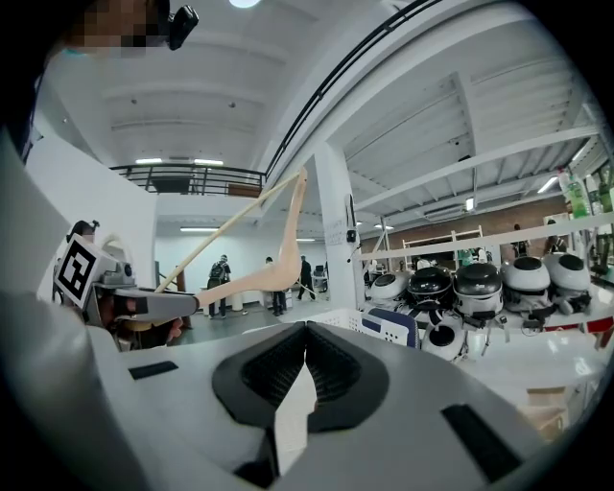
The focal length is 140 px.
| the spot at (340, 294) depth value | 4 feet. |
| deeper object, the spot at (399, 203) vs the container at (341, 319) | The spot at (399, 203). |
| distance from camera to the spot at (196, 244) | 11 feet. |
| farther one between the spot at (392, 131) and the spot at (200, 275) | The spot at (200, 275). |
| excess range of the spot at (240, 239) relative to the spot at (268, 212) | 3 feet. |
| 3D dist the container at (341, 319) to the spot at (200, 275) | 14 feet. |
